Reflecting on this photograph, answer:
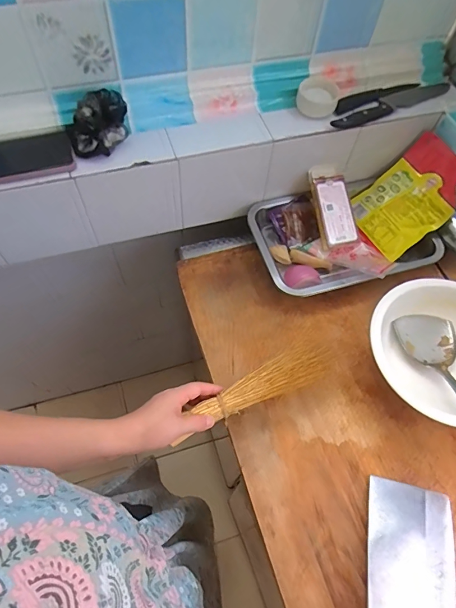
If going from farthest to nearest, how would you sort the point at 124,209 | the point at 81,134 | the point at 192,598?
the point at 124,209 → the point at 81,134 → the point at 192,598

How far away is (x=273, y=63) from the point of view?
0.629 m

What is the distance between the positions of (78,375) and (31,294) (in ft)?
1.416

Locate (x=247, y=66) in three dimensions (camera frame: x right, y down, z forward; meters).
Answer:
(0.030, -0.363, 0.620)

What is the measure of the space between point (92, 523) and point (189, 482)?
1007 millimetres

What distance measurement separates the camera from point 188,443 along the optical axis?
4.129 ft

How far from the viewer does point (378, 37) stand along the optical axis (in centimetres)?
65.3

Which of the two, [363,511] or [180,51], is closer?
[363,511]

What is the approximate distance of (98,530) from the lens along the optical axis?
288mm

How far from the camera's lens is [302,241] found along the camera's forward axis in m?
0.690

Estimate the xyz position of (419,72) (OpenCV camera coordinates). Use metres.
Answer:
(0.322, -0.388, 0.686)

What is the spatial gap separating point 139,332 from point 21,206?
61.1cm

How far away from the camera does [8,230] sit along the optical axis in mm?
585

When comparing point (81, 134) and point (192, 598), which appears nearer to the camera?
point (192, 598)

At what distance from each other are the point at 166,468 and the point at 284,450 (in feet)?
2.683

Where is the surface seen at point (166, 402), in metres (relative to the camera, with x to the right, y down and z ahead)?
(-0.076, 0.122, 0.468)

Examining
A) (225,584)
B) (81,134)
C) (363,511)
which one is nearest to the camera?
(363,511)

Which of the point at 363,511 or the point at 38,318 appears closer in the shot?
the point at 363,511

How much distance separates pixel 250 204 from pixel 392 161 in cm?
26.6

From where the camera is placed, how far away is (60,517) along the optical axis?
0.276m

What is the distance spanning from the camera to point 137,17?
522 mm

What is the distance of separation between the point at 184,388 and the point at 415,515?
342 millimetres

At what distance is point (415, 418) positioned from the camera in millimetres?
561
